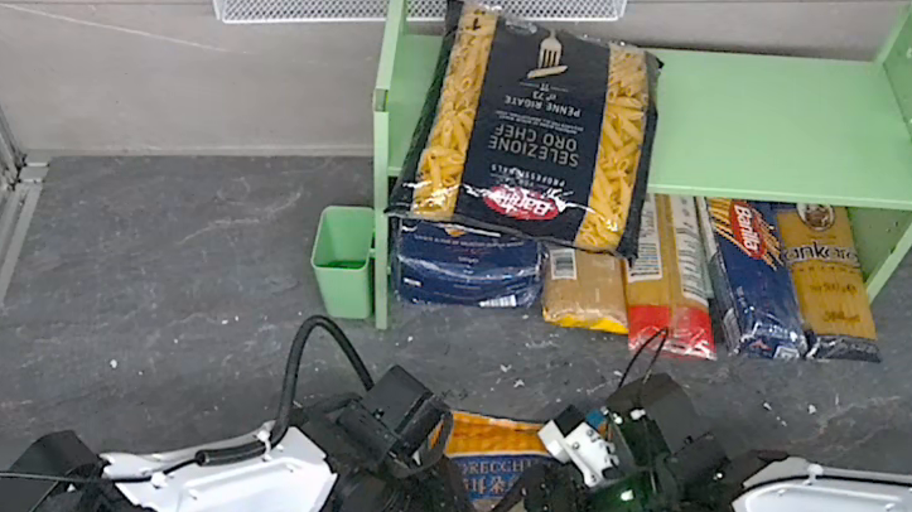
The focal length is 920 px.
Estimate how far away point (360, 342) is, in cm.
104.4
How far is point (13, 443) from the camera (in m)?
0.972
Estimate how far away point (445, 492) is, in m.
0.792
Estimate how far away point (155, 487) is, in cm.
51.3
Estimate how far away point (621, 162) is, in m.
0.795
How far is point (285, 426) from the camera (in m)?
0.651
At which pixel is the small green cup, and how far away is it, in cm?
(342, 246), 108.9 cm
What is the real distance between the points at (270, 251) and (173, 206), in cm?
14.9
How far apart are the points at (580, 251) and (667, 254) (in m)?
0.172
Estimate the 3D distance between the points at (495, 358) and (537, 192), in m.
0.310
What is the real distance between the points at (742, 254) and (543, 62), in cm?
28.5
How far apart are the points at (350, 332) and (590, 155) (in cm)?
38.7
